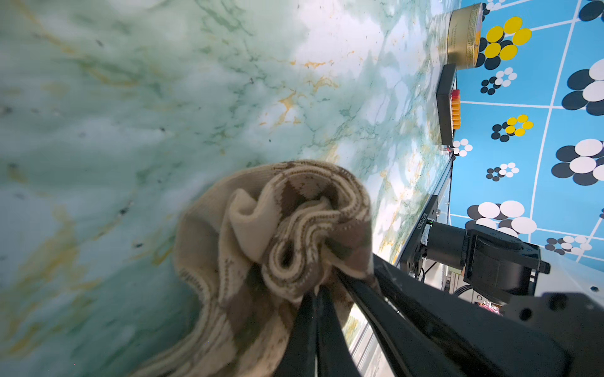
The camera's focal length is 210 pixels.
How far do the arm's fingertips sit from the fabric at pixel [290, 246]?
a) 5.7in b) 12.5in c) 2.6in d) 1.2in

d

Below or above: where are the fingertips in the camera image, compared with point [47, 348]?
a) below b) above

b

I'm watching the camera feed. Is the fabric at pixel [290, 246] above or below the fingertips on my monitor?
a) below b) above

b

